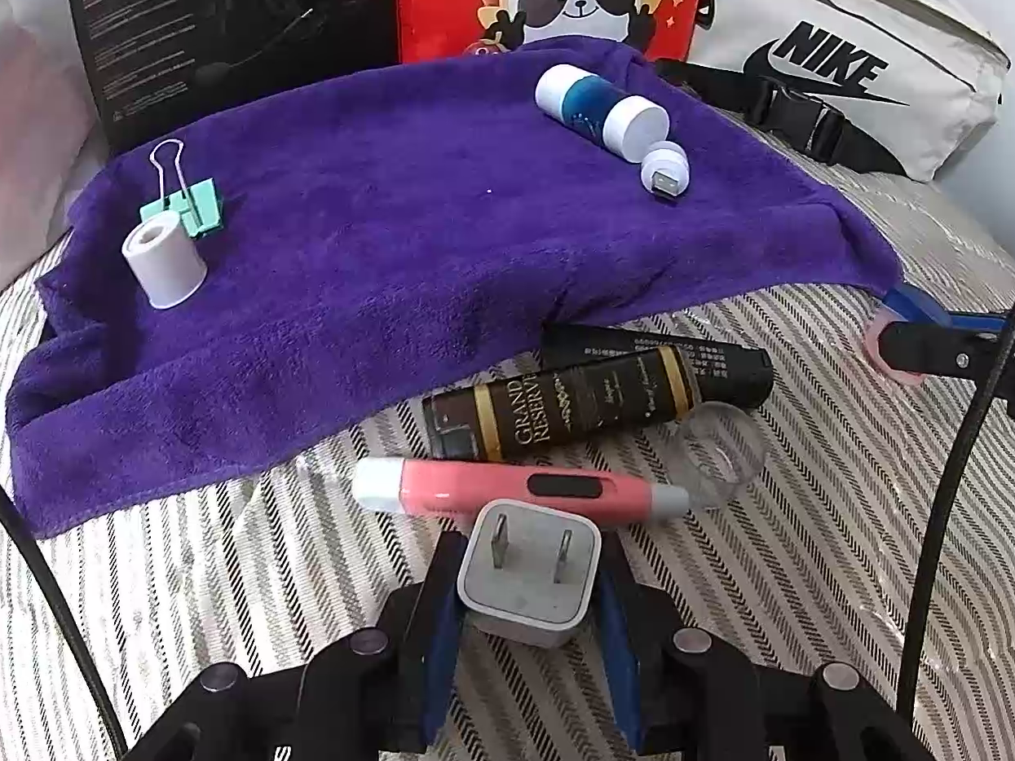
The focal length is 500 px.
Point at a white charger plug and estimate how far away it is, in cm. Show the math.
Location: (528, 571)
Edge pixels: (510, 640), (545, 506)
Size in pixels = sqrt((545 - 510)**2 + (640 - 506)**2) = 138 px
Physical size ~ 2.9 cm
Depth = focal length * physical size / size in pixels = 500 * 2.9 / 138 = 10.5 cm
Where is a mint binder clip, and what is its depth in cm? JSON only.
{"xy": [190, 200], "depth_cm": 17.9}
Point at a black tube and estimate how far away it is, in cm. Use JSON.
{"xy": [699, 363], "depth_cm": 15.3}
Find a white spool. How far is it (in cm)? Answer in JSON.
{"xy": [165, 257], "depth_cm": 14.9}
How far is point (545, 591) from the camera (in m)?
0.096
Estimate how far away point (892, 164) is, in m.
0.304
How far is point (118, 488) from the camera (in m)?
0.117
